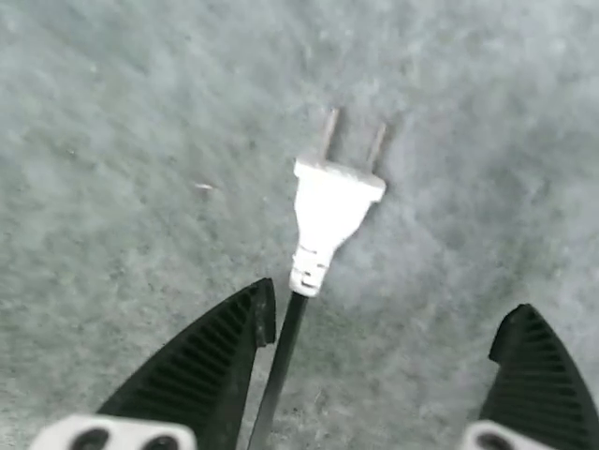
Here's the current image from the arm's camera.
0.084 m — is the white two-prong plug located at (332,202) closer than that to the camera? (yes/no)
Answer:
no
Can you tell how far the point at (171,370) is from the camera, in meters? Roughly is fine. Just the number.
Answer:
0.09
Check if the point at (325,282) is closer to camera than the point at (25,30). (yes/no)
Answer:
no
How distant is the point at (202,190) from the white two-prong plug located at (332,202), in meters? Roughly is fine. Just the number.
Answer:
0.04
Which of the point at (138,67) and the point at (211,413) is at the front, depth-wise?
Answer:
point at (211,413)
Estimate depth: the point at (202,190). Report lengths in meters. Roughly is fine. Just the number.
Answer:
0.12
